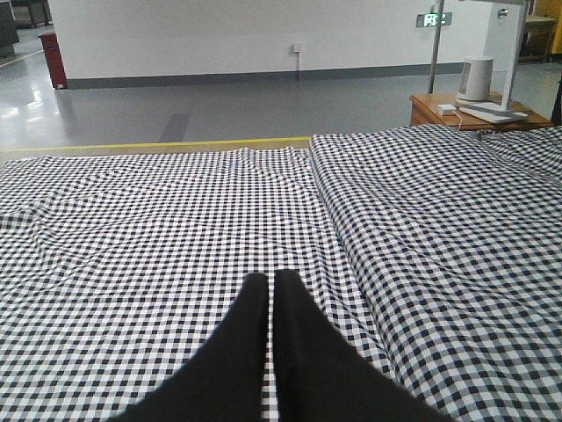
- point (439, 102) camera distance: 74.0 in.
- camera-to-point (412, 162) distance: 45.2 in.
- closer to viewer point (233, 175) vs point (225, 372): Point (225, 372).
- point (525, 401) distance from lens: 19.7 in.
